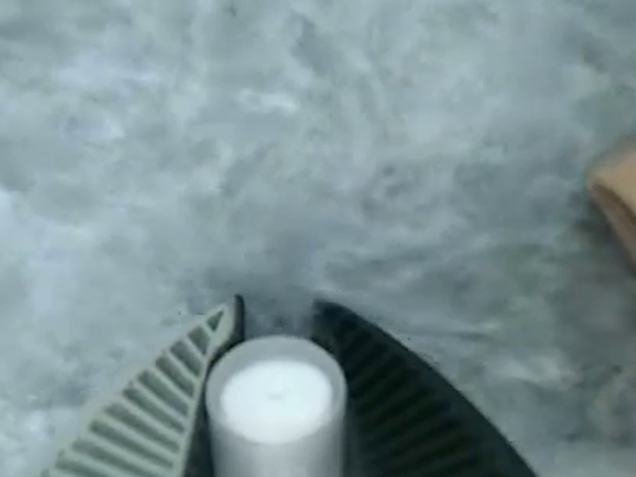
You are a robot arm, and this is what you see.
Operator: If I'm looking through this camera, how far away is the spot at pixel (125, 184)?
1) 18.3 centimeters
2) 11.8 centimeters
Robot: 2)
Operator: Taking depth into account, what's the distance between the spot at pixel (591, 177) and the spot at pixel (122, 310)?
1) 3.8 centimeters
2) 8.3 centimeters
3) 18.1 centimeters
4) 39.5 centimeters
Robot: 2)
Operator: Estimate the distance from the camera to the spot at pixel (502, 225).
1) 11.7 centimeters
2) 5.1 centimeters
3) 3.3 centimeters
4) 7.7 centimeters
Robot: 1)
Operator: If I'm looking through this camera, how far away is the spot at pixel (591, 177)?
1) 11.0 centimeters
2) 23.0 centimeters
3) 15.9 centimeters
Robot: 1)
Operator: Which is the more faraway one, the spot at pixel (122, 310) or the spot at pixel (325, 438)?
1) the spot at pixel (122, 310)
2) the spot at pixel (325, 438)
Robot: 1)
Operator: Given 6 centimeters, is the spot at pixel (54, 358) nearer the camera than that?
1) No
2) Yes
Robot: 1)
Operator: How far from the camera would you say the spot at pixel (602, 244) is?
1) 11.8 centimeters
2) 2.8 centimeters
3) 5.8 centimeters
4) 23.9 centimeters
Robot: 1)
